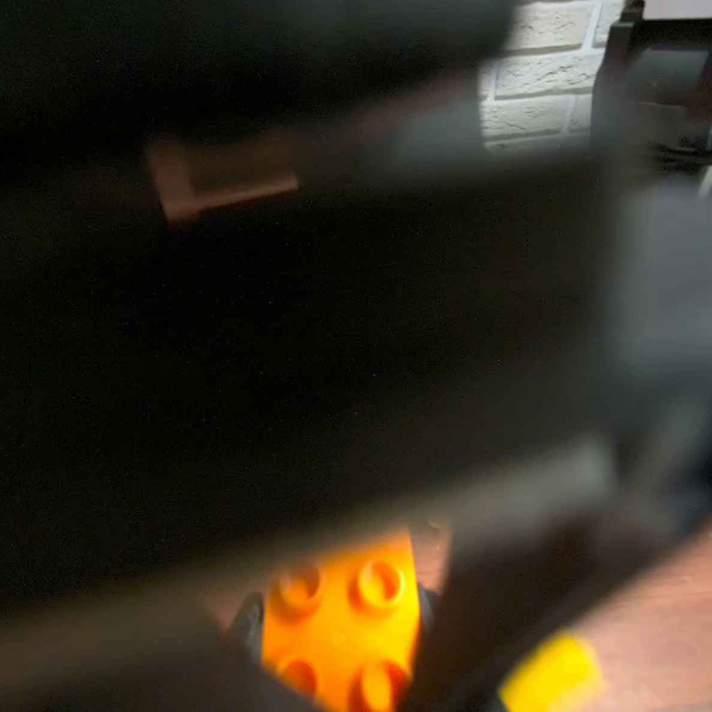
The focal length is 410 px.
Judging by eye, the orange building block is 0.077 m from the camera.
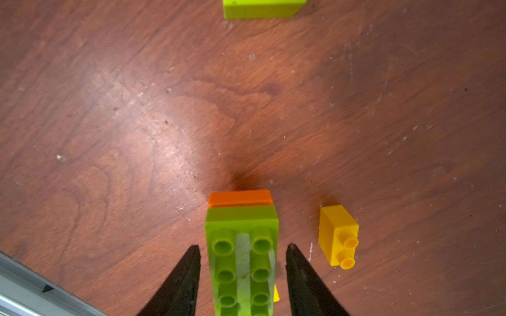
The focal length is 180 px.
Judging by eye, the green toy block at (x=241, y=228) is 0.077 m from the camera.
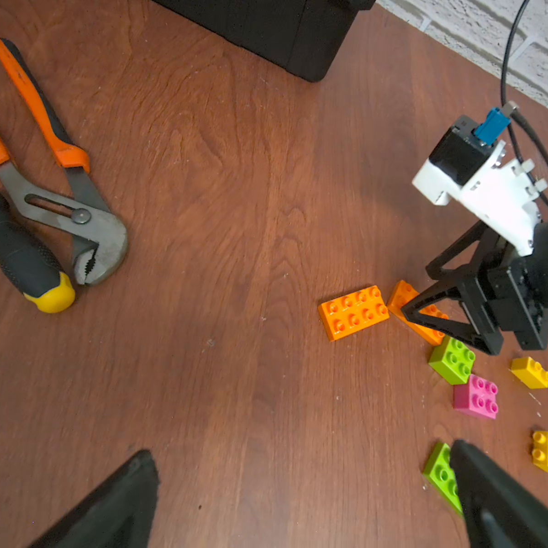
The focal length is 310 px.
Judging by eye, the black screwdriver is 0.189 m from the camera.
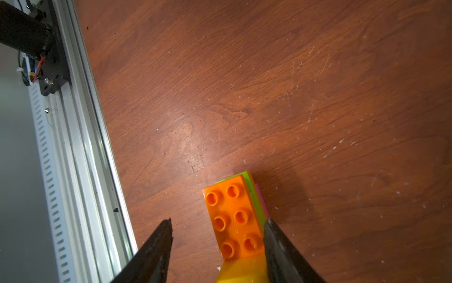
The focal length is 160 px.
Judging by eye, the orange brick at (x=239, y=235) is 0.104 m from the camera.
